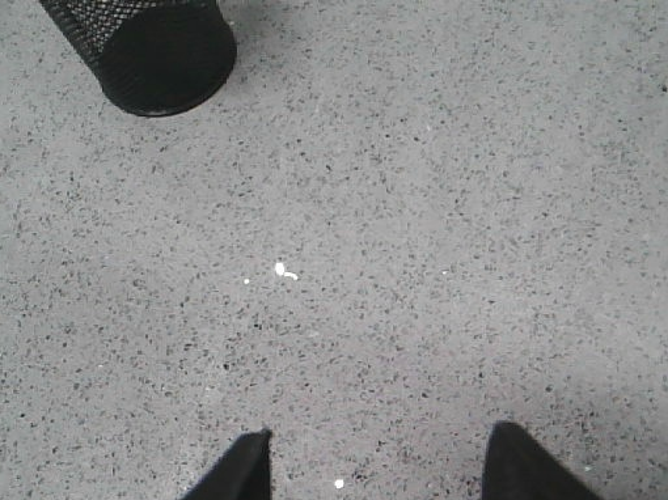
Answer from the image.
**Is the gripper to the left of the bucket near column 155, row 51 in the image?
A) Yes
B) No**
B

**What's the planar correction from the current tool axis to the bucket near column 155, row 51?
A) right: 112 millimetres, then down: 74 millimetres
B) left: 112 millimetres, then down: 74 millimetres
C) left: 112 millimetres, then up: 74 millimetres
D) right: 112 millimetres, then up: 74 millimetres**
C

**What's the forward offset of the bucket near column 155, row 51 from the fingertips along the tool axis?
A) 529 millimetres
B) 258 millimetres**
B

